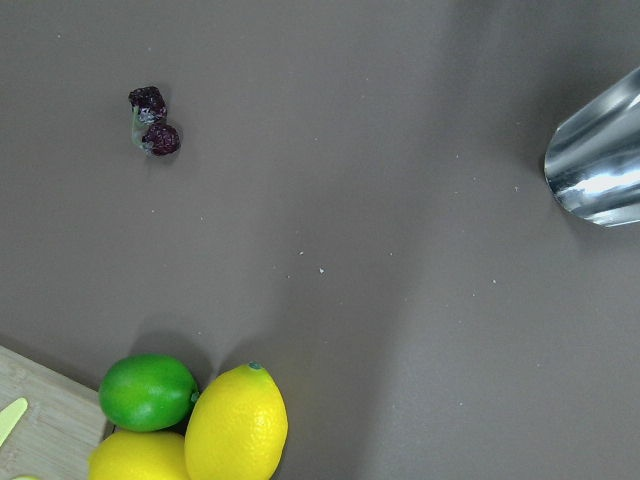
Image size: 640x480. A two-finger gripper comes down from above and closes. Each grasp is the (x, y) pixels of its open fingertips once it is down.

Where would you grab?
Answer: [[147, 174], [169, 71]]

